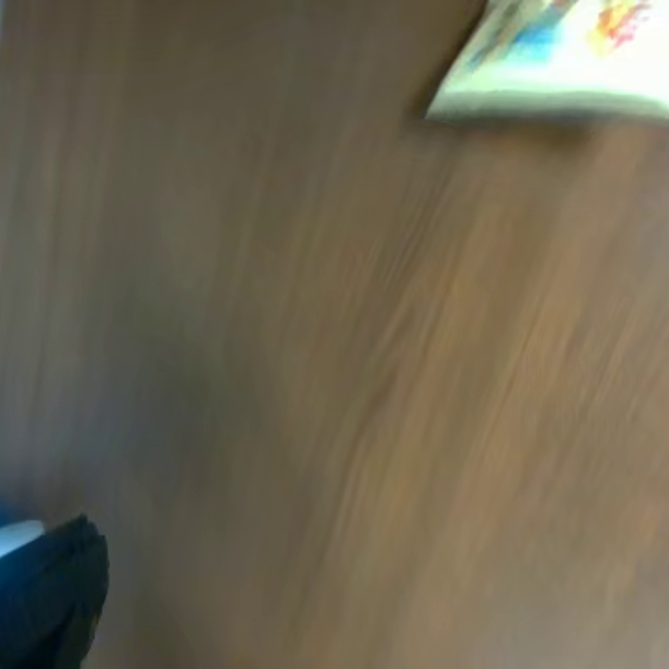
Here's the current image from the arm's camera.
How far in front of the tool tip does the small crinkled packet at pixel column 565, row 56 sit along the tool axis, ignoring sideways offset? 0.243 metres
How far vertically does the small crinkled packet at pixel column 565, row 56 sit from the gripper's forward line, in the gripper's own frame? Up: 0.072 metres
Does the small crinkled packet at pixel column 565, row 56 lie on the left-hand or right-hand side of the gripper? Right
